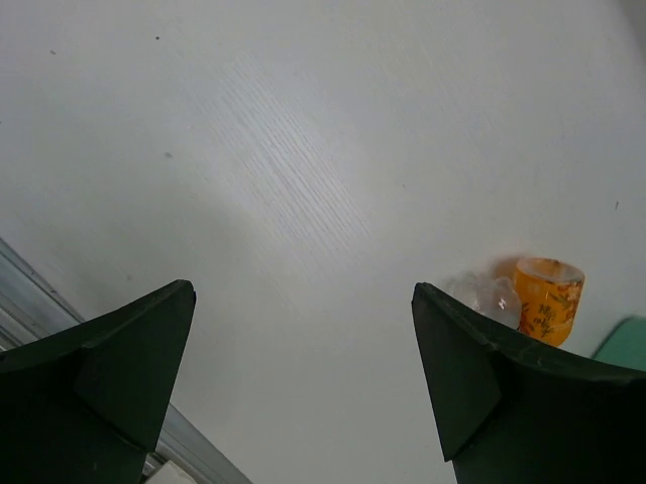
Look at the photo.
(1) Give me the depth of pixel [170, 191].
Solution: approx. 323 mm
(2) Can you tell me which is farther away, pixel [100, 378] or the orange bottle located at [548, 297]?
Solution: the orange bottle located at [548, 297]
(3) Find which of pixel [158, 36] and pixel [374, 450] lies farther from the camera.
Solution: pixel [374, 450]
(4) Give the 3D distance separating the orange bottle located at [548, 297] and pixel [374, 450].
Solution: approx. 234 mm
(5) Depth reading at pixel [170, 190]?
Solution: approx. 323 mm
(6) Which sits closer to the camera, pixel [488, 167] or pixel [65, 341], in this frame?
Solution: pixel [65, 341]
